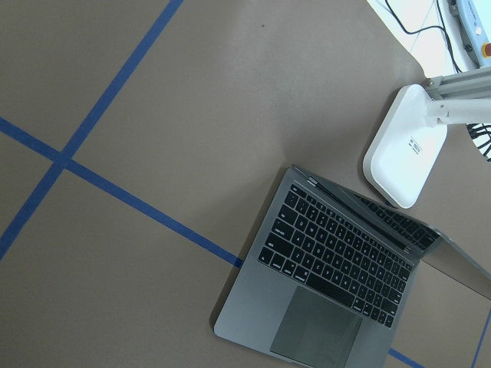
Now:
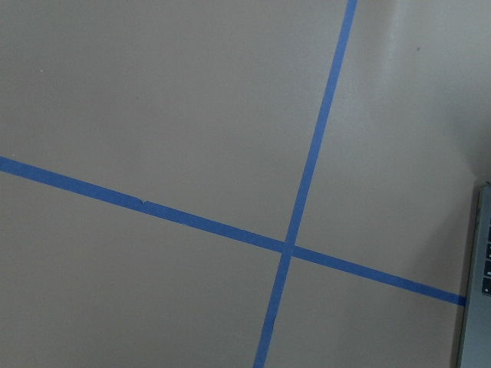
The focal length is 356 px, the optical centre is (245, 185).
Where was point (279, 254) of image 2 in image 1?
[51, 161]
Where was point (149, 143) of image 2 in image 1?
out of view
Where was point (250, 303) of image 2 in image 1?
[0, 200]
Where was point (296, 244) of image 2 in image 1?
[73, 158]
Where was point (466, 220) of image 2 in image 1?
[265, 193]
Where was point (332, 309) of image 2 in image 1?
[96, 232]
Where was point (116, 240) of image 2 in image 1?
out of view
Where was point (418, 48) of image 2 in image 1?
[263, 26]
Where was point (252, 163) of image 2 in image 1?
[46, 64]
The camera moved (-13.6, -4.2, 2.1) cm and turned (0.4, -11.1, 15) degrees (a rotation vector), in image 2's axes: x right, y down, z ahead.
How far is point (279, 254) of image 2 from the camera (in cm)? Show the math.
Same point in image 1: (51, 161)
Lens distortion: small
With the camera's turn undone = (51, 161) rotated by (-0.4, 11.1, -15) degrees = (133, 204)
Shift in x = 133 - 279 = -146 px
Pixels from centre = 133 - 245 = -112 px
Depth = (focal length · move right - pixels from centre · move ahead) / shift = (356 · (-13.6) - (-112) · 2.1) / (-146) = (-4841.6 - (-235.2)) / (-146) = -4606.4 / (-146) = 31.6 cm
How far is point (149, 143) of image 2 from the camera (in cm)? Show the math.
Same point in image 1: out of view, so can't triangulate
Estimated depth ≈ 28.5 cm
